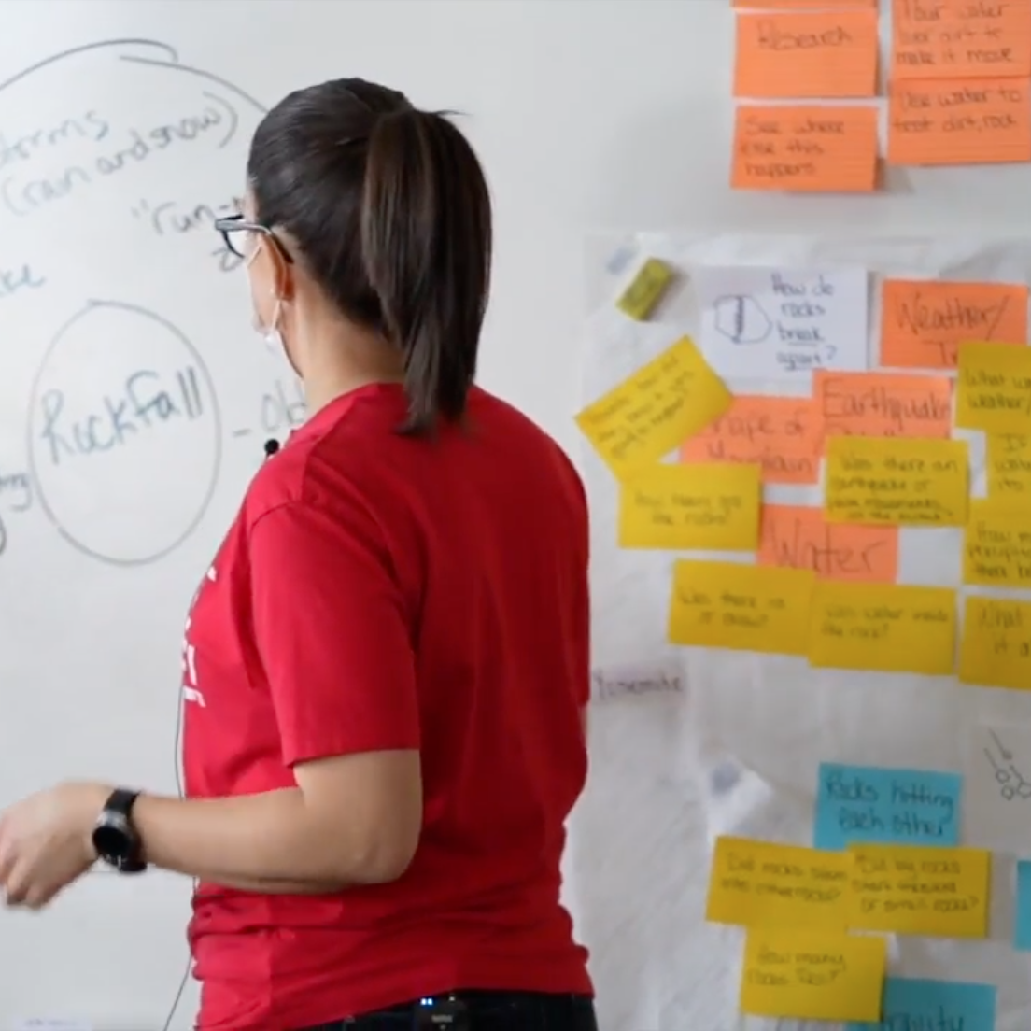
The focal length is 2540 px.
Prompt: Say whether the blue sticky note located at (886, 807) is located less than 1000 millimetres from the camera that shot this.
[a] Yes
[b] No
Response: b

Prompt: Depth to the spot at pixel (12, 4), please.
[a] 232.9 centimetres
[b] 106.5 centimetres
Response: a

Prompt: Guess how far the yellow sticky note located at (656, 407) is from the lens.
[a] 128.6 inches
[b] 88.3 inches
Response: b

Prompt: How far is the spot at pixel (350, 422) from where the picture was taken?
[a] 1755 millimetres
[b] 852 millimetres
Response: a

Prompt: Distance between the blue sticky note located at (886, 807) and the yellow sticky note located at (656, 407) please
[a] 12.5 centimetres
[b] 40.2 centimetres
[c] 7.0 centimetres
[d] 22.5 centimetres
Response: b

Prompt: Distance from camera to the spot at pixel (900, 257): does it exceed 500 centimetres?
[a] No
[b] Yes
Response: a

